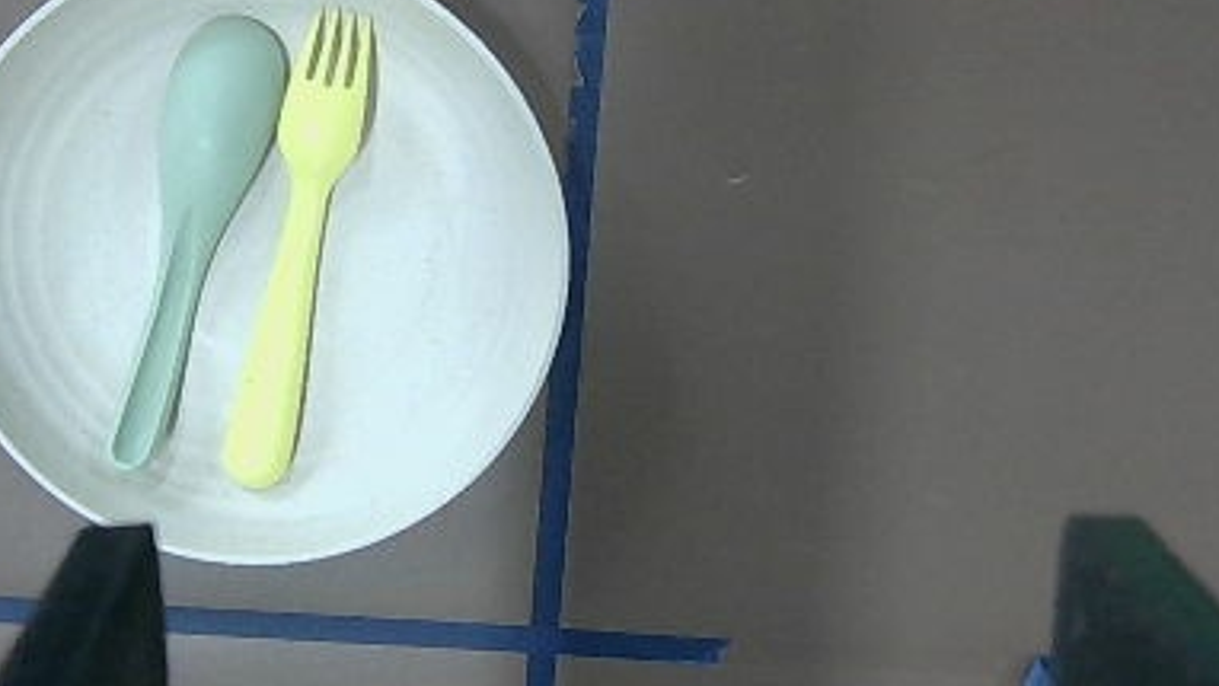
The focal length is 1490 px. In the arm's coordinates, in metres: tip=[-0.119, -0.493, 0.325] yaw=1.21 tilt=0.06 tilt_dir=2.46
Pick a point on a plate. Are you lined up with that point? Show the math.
Plate: pixel (448, 250)
Spot straight below the gripper: (540, 173)
Gap right in the image ~ -0.030 m
Gap up in the image ~ -0.027 m
Image right, in the arm's axes = (cos(yaw), sin(yaw)) = (cos(1.21), sin(1.21)) = (0.353, 0.936)
Image up, in the arm's axes = (-sin(yaw), cos(yaw)) = (-0.936, 0.353)
Move = gap right * image right + gap up * image up = -0.030 * (0.353, 0.936) + (-0.027) * (-0.936, 0.353) = (0.015, -0.038) m
New position = tip + move = (-0.119, -0.493) + (0.015, -0.038) = (-0.104, -0.531) m
Distance to move = sqrt(0.015**2 + (-0.038)**2) = 0.041 m
Lined up (within 0.02 m)? 0.041 >= 0.02, so no
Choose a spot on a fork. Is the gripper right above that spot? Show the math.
Fork: pixel (327, 100)
Spot straight below the gripper: (540, 173)
Gap right in the image ~ -0.066 m
Gap up in the image ~ 0.023 m
Image right, in the arm's axes = (cos(yaw), sin(yaw)) = (cos(1.21), sin(1.21)) = (0.353, 0.936)
Image up, in the arm's axes = (-sin(yaw), cos(yaw)) = (-0.936, 0.353)
Move = gap right * image right + gap up * image up = -0.066 * (0.353, 0.936) + 0.023 * (-0.936, 0.353) = (-0.045, -0.054) m
New position = tip + move = (-0.119, -0.493) + (-0.045, -0.054) = (-0.164, -0.547) m
Distance to move = sqrt((-0.045)**2 + (-0.054)**2) = 0.070 m
Lined up (within 0.02 m)? 0.070 >= 0.02, so no
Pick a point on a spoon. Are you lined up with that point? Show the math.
Spoon: pixel (221, 110)
Spot straight below the gripper: (540, 173)
Gap right in the image ~ -0.099 m
Gap up in the image ~ 0.021 m
Image right, in the arm's axes = (cos(yaw), sin(yaw)) = (cos(1.21), sin(1.21)) = (0.353, 0.936)
Image up, in the arm's axes = (-sin(yaw), cos(yaw)) = (-0.936, 0.353)
Move = gap right * image right + gap up * image up = -0.099 * (0.353, 0.936) + 0.021 * (-0.936, 0.353) = (-0.055, -0.085) m
New position = tip + move = (-0.119, -0.493) + (-0.055, -0.085) = (-0.174, -0.578) m
Distance to move = sqrt((-0.055)**2 + (-0.085)**2) = 0.101 m
Lined up (within 0.02 m)? 0.101 >= 0.02, so no
